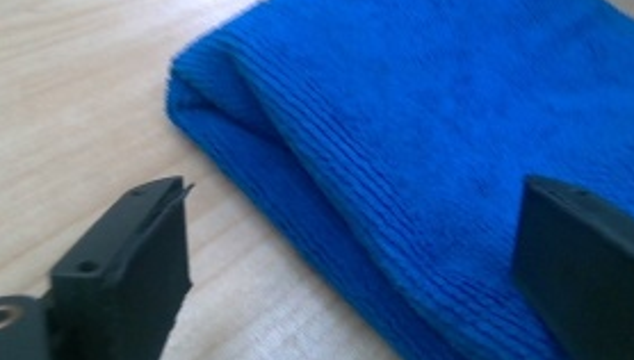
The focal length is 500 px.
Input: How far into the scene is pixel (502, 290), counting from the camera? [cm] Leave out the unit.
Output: 9.4
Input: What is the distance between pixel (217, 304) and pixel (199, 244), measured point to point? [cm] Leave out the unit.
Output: 1.9
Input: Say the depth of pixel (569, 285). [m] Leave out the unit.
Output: 0.082
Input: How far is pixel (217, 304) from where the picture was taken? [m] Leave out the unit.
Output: 0.130
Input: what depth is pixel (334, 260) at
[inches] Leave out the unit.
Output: 5.2
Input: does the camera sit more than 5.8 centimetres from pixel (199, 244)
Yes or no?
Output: Yes.
